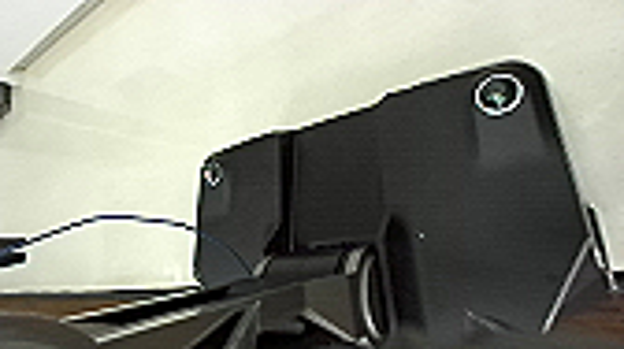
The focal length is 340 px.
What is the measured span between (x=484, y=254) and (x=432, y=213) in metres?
0.079

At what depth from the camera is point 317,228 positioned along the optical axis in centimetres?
58.3

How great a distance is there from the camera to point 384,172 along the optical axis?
49.9 cm

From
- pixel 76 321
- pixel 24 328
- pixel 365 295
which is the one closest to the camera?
pixel 24 328

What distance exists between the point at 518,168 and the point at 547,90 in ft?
0.344

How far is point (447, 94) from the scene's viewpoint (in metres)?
0.476

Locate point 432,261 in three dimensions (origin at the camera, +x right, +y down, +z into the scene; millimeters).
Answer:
(160, 116, 441)

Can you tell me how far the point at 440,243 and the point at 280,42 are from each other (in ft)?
2.452

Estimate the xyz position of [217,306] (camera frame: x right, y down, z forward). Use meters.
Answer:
(-0.070, 0.099, 0.250)

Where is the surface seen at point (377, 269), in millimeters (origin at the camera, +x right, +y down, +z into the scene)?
(84, 122, 427)

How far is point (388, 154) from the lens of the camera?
503mm

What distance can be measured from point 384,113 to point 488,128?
148 millimetres

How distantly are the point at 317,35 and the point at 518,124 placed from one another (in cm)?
60.7

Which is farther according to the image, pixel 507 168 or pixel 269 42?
pixel 269 42

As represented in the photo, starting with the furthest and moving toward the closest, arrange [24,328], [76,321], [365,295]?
[365,295] → [76,321] → [24,328]

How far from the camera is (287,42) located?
0.940 metres

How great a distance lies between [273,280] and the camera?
42.3 centimetres

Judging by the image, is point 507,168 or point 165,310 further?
point 507,168

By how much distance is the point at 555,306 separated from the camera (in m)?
0.368

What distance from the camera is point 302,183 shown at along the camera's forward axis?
2.069 feet

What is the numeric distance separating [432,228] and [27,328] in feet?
1.366

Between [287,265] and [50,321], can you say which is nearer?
[50,321]

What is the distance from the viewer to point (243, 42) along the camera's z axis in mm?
1062
